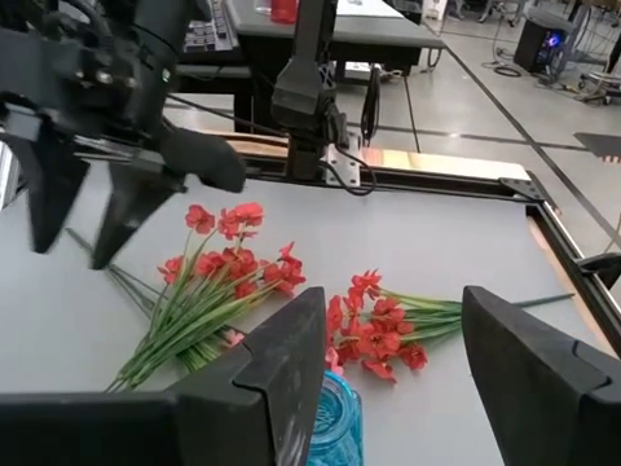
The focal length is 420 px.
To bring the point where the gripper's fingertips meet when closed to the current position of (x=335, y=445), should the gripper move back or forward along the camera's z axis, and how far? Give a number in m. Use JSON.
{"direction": "forward", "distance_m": 0.119}

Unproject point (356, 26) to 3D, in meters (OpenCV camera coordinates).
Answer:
(0.105, -0.466, 0.936)

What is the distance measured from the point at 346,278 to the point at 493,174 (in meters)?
0.389

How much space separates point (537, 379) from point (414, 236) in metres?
0.503

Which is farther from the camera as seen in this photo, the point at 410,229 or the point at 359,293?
the point at 410,229

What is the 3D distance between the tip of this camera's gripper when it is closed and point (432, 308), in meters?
0.341

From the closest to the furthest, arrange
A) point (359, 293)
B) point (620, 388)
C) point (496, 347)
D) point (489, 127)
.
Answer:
1. point (620, 388)
2. point (496, 347)
3. point (359, 293)
4. point (489, 127)

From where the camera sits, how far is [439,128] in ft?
10.278

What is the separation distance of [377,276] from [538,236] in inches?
12.40

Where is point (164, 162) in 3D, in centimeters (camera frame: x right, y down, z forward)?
(-9.1, -4.5, 27.6)

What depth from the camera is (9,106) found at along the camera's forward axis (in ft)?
0.893

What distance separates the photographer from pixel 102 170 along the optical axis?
63.0 cm

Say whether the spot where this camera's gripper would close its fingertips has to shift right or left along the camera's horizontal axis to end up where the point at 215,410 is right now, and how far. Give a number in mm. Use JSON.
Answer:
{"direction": "left", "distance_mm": 32}

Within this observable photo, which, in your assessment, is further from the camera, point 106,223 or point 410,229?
point 410,229

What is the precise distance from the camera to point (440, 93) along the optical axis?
3797 mm

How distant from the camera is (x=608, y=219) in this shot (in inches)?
92.79

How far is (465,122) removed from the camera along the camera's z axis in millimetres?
3307

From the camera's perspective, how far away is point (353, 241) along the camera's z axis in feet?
1.777

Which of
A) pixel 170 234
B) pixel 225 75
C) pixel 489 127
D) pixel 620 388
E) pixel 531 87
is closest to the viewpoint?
pixel 620 388

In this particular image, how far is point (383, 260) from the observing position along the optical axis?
1.693 ft

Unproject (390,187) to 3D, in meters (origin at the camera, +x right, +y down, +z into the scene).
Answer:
(0.125, -0.071, 0.642)

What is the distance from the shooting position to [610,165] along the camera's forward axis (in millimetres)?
2932

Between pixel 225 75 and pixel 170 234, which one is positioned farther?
pixel 225 75

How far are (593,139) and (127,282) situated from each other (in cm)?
392.8

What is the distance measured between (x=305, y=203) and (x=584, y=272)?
0.381m

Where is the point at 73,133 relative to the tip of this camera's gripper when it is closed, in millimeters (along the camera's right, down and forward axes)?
(-166, -79, 163)

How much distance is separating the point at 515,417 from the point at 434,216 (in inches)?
21.43
